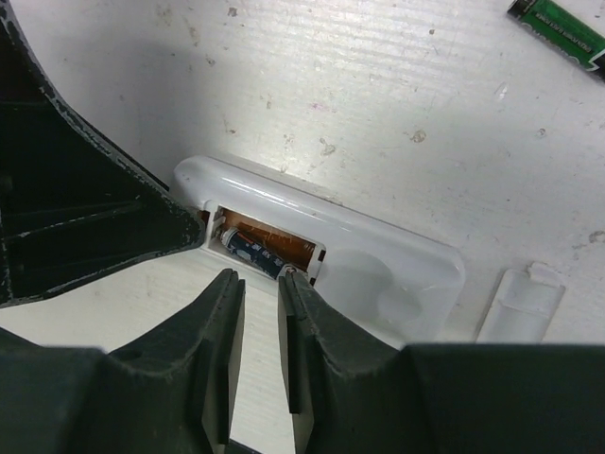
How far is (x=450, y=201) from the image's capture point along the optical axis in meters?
0.174

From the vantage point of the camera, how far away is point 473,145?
16.7 cm

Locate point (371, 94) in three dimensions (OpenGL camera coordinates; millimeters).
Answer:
(28, 54, -170)

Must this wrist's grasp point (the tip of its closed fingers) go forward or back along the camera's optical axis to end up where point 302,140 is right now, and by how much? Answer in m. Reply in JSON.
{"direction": "forward", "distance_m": 0.032}

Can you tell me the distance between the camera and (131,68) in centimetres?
18.9

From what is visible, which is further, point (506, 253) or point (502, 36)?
point (506, 253)

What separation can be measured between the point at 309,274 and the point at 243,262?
0.031 m

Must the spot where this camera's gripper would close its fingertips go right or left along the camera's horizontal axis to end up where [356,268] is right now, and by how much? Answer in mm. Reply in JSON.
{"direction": "right", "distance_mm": 37}

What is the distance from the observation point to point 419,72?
164 mm

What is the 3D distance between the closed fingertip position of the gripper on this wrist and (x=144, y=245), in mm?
50

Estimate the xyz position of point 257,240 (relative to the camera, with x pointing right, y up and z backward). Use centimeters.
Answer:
(-2.0, -0.6, -17.8)

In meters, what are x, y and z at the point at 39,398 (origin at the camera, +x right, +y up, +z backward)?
(-0.020, -0.013, -0.029)

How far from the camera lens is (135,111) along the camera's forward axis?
0.195m

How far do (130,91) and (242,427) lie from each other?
192 millimetres

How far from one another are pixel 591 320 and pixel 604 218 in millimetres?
43

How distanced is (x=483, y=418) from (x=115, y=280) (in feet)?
0.755

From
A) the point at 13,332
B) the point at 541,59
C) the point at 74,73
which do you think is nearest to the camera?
the point at 541,59

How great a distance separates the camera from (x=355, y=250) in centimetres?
16.8

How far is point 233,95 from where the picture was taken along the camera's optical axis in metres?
0.182

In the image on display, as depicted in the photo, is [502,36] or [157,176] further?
[157,176]

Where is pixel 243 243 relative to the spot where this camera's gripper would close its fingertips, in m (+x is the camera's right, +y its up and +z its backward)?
(-0.010, 0.011, -0.029)

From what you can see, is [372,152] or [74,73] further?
[74,73]

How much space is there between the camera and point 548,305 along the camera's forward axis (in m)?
0.175

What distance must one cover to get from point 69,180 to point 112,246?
0.102 feet

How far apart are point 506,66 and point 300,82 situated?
0.078 metres

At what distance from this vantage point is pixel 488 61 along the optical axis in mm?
157

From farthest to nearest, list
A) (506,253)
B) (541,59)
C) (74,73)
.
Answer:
(74,73), (506,253), (541,59)
